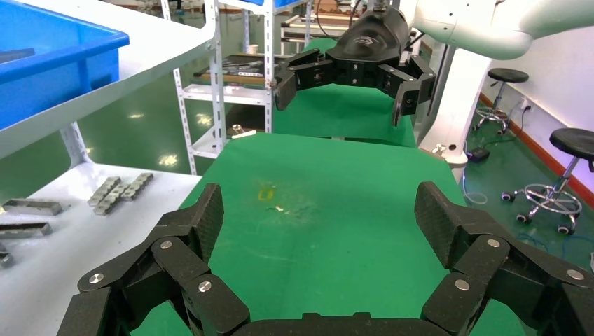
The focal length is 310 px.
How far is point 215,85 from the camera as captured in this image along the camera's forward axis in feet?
2.339

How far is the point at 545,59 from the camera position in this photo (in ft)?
8.895

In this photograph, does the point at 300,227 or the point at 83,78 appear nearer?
the point at 83,78

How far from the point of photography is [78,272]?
0.553 meters

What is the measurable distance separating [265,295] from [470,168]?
2.481m

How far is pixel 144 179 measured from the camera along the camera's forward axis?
80.1 cm

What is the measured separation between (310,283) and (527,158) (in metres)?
2.949

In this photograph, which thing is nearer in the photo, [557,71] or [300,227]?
[300,227]

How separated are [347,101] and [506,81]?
2.359 meters

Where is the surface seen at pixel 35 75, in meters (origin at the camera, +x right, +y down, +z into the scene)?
(-0.249, -0.092, 0.286)

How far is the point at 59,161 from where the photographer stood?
2145 millimetres

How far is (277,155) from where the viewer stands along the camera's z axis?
0.788 m

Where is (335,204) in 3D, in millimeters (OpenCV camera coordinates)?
(78, 67, 635)

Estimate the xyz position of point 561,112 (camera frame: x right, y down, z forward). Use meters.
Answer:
(2.162, -0.488, 2.476)

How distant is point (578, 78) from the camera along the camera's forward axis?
2.348 m

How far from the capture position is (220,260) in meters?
0.497

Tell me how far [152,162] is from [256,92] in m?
1.142

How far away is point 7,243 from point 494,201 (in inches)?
96.93

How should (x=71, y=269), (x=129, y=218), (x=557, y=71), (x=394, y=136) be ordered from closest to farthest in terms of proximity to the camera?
(x=71, y=269)
(x=129, y=218)
(x=394, y=136)
(x=557, y=71)

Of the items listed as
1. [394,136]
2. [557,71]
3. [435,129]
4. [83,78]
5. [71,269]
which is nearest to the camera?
[83,78]

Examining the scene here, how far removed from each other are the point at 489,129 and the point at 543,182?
94.4 cm

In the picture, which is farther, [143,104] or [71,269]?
[143,104]

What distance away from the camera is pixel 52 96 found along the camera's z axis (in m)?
0.313
